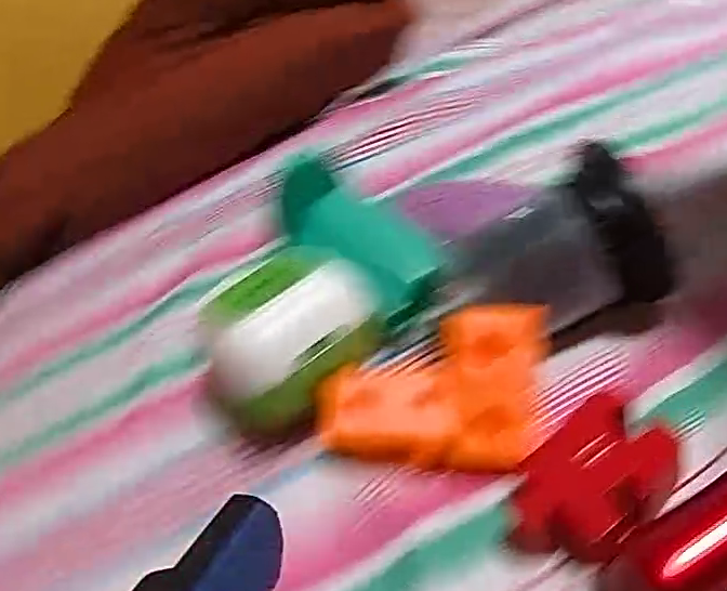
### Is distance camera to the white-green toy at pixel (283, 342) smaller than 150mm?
No

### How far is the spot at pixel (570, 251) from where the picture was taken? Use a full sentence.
The estimated depth of the spot at pixel (570, 251) from the camera is 185mm.

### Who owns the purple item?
The photo can't show who owns it.

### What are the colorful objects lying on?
They are lying on a striped cloth with pink, white and green stripes.

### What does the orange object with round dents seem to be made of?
It seems to be made of plastic or a similar molded material.

